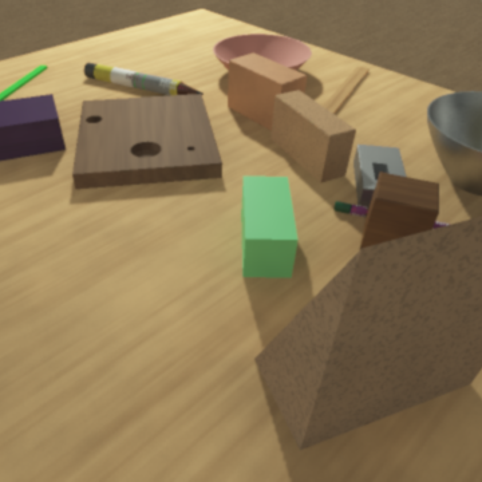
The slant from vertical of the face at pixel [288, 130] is 0 degrees.
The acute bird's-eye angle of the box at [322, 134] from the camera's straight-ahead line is 31 degrees.
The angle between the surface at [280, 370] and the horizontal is 90 degrees.
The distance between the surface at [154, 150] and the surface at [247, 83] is 113 millimetres.
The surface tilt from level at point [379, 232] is 90 degrees.
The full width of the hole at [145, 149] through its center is 25 millimetres.
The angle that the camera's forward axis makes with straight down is 48 degrees.
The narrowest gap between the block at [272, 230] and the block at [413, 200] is 47 millimetres.
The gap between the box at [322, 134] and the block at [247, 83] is 6 millimetres.
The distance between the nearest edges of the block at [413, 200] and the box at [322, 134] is 55 millimetres.
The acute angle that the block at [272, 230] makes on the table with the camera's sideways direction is 89 degrees.
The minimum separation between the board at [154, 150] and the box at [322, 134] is 53 millimetres.
